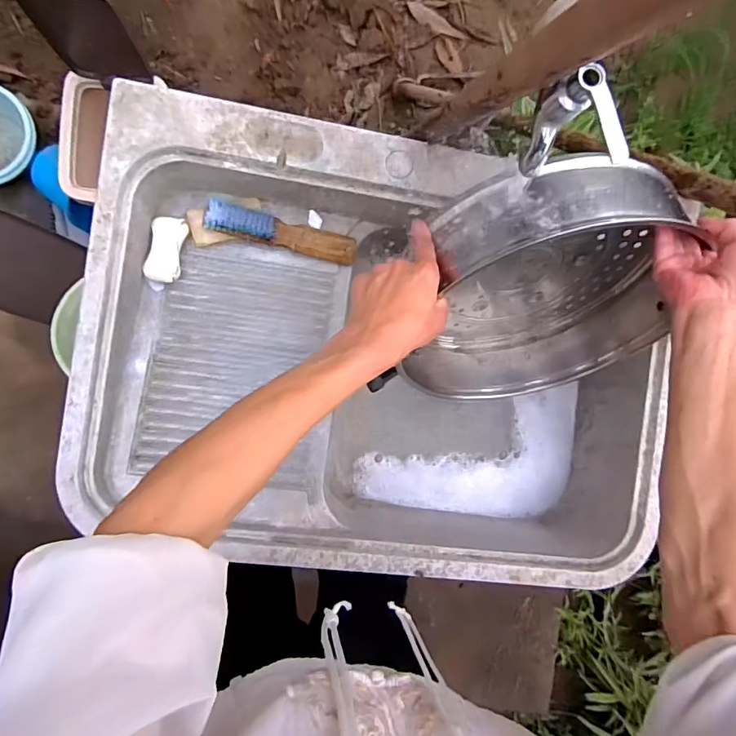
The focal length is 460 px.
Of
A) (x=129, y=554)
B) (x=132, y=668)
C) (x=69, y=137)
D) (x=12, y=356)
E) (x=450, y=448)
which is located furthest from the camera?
(x=12, y=356)

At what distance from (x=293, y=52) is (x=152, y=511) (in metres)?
1.636

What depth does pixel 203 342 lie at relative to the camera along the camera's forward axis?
0.626 metres

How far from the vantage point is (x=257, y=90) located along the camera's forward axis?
1442 mm

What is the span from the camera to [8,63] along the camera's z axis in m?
1.345

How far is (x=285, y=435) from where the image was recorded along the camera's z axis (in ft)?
1.024

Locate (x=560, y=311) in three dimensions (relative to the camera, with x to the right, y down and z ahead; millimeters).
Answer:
(287, -84, 677)

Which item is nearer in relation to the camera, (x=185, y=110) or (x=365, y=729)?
(x=365, y=729)

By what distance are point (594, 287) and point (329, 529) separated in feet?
1.625

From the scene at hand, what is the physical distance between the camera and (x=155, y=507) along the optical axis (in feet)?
0.836

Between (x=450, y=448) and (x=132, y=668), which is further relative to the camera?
(x=450, y=448)

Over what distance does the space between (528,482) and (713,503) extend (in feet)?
1.571

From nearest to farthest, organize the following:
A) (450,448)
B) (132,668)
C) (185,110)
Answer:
1. (132,668)
2. (185,110)
3. (450,448)

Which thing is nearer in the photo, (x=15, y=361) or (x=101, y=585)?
(x=101, y=585)

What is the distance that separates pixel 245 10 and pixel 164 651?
176.7 centimetres

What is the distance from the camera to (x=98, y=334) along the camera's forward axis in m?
0.550

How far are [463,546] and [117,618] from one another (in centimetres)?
53.2

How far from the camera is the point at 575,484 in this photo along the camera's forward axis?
78.3 centimetres

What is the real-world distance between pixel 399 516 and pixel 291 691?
42.3cm

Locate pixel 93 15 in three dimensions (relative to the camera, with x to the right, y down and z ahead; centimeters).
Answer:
(-49.7, -63.9, 82.5)

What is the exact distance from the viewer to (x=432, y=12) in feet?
5.045

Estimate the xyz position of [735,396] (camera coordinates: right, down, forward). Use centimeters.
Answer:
(27.4, 2.2, 34.0)

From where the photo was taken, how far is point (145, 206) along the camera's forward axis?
0.597 meters
